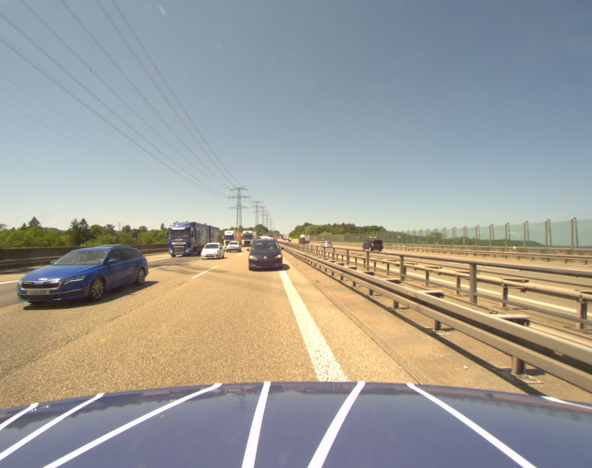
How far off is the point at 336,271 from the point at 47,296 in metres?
7.46

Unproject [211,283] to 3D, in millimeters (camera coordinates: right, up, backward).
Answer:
(-3483, -1970, -10792)

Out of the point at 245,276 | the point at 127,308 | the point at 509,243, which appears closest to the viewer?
the point at 127,308

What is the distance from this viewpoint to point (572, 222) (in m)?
24.8

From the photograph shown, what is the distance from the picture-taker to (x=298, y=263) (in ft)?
60.4

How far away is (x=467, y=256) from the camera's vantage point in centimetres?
3405

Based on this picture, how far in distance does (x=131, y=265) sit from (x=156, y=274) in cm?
552

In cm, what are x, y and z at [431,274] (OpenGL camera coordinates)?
(370, -113, -821)

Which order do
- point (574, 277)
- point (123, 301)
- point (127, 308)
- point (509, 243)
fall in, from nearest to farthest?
point (127, 308), point (123, 301), point (574, 277), point (509, 243)

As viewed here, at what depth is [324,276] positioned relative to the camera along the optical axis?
38.3 feet

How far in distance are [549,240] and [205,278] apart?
29.1 m

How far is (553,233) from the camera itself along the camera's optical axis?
26265 mm

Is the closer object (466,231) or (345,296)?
(345,296)

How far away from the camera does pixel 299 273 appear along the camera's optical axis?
44.9ft

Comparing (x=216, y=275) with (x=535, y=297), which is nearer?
(x=535, y=297)

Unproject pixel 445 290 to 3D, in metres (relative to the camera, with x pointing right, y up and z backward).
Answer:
(4.49, -1.73, -9.03)

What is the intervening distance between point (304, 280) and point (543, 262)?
80.4ft

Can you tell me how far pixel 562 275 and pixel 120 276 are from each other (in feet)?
67.4

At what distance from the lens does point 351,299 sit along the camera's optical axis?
7.36 meters

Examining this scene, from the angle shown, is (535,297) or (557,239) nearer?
(535,297)

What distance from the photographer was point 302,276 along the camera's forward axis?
1229 cm

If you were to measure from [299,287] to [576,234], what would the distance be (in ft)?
85.6

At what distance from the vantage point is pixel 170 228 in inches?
1140
